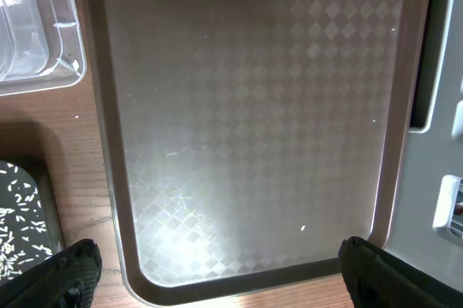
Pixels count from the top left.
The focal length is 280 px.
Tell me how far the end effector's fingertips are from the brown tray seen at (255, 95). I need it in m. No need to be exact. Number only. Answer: 0.19
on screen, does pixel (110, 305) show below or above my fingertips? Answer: below
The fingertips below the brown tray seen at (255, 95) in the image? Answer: yes
